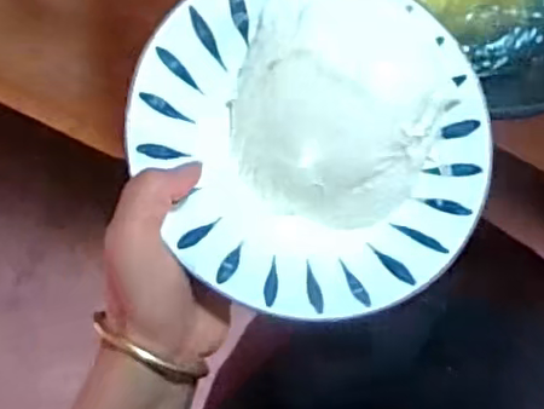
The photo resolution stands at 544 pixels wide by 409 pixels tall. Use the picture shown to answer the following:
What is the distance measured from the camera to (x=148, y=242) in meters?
0.362

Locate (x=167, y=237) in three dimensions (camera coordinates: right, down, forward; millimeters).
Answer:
(-49, 16, 372)

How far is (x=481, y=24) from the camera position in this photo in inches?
20.48

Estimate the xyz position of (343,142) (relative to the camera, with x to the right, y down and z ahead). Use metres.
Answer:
(0.040, -0.035, 0.407)

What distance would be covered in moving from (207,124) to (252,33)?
57 mm

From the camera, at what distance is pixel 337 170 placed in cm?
41.4

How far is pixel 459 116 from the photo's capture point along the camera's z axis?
16.45 inches

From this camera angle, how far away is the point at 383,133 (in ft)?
1.325

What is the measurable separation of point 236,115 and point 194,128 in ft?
0.092

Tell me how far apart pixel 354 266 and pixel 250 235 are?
0.061m

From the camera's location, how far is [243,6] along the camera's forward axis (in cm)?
41.3

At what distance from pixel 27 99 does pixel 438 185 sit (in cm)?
72.1

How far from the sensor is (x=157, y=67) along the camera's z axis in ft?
1.286

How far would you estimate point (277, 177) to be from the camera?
42.8cm

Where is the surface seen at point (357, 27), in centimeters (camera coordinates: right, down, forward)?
(4.7, -9.8, 40.4)

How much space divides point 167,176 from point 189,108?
2.54 inches

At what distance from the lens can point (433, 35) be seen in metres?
0.414

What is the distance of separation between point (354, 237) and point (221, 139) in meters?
0.095
